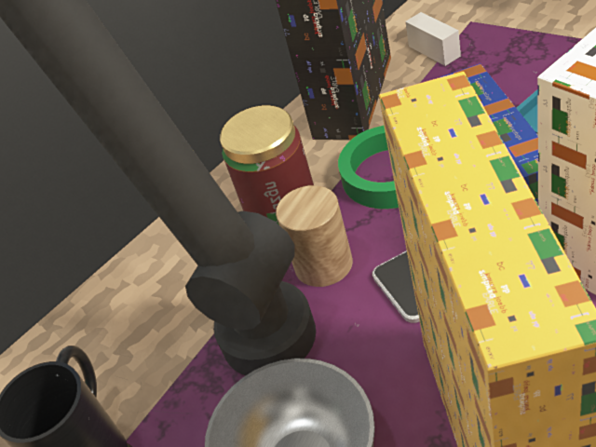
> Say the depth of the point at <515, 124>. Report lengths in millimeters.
762 millimetres
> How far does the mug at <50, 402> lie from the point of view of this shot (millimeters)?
634 millimetres
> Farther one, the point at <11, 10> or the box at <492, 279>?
the point at <11, 10>
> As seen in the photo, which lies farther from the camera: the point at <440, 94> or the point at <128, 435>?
the point at <128, 435>
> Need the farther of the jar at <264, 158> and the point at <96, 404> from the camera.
the jar at <264, 158>
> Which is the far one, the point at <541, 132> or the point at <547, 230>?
the point at <541, 132>
